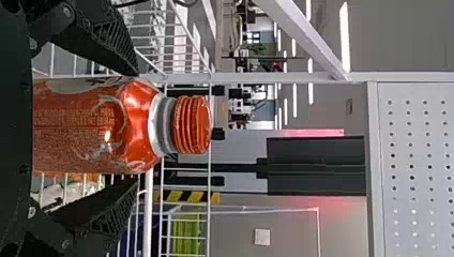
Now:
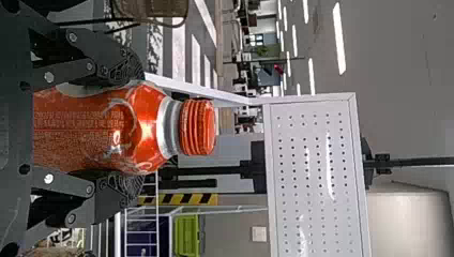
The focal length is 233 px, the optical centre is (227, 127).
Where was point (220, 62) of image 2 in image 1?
[218, 56]
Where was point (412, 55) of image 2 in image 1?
[428, 58]
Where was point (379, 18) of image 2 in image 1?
[391, 20]
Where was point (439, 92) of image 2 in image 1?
out of view
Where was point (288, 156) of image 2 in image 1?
[404, 157]
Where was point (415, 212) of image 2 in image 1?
hidden
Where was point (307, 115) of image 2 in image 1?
[432, 100]
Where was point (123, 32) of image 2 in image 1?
[126, 9]
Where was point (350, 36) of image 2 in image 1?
[357, 37]
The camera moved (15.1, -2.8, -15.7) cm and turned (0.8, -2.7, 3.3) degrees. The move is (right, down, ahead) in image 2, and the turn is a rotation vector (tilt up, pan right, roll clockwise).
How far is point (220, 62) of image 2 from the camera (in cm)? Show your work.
In image 1: (218, 56)
Lens distortion: small
Without the rotation = (218, 56) rotated by (-0.8, 2.7, -3.3) degrees = (225, 60)
Parallax in x = 225 - 220 = 5 px, too small to triangulate
Estimated depth ≈ 632.7 cm
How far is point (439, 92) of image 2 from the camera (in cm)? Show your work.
In image 1: out of view, so can't triangulate
Estimated depth ≈ 196.1 cm
